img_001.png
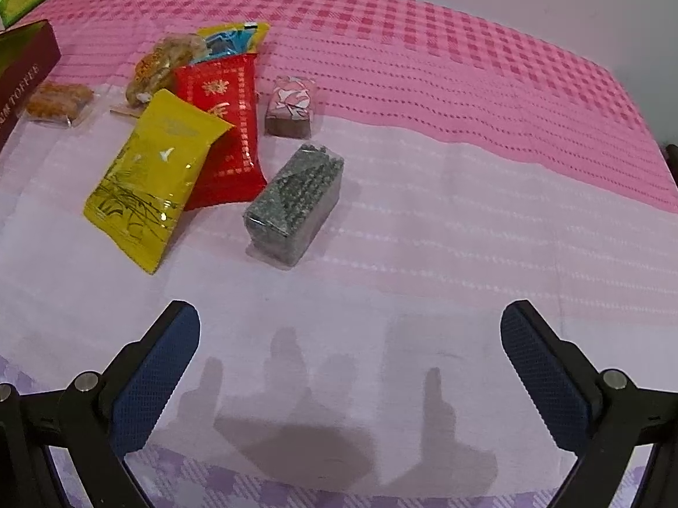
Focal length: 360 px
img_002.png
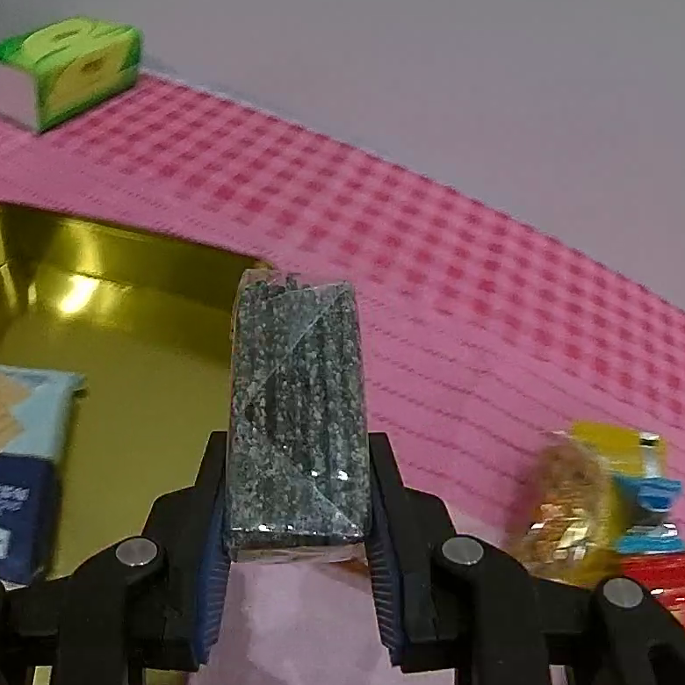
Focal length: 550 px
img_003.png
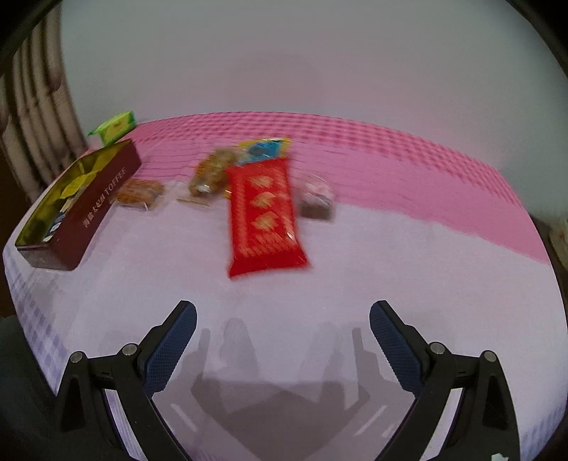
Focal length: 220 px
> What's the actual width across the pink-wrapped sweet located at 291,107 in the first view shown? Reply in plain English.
roughly 3.2cm
